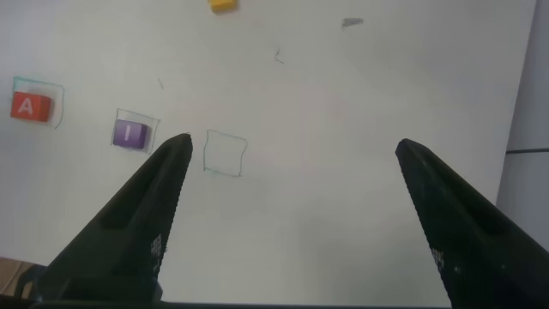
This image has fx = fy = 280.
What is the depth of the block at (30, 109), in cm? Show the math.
Actual span ≈ 2.8 cm
Edge pixels: (29, 119), (33, 94)
Span in the image = sqrt((33 - 29)^2 + (119 - 94)^2) = 25 px
Distance from the camera = focal length * actual span / span in the image = 280 * 2.8 / 25 = 31.4 cm
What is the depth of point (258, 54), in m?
0.34
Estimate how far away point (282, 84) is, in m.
0.35
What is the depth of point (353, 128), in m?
0.35
